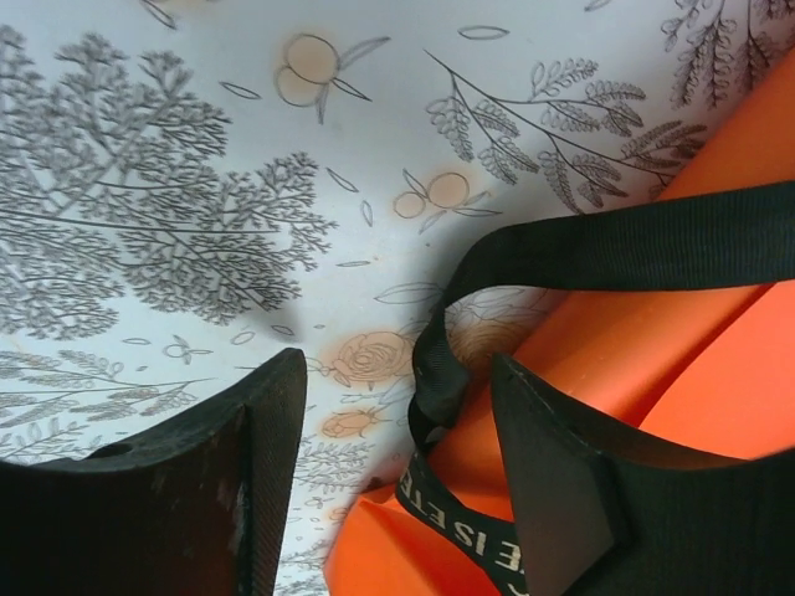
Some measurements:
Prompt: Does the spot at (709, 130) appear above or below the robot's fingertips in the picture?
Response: The spot at (709, 130) appears above the robot's fingertips in the picture.

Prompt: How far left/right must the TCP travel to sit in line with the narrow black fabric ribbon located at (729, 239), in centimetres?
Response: Something like 7.8 cm to the right.

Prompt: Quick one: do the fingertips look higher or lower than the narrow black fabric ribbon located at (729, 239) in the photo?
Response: In the photo, the fingertips appear lower than the narrow black fabric ribbon located at (729, 239).

